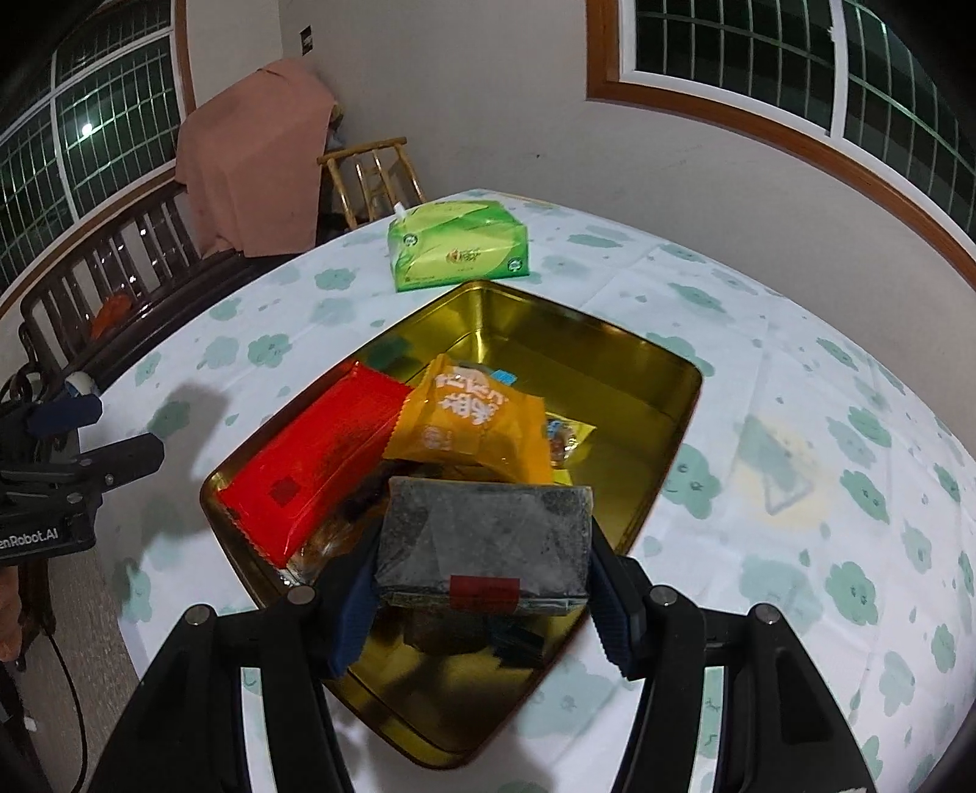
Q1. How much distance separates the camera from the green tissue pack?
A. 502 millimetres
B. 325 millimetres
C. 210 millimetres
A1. B

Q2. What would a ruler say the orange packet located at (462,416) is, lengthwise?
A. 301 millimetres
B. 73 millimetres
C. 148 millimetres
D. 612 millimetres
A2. B

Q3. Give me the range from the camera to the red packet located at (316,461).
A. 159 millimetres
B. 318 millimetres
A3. A

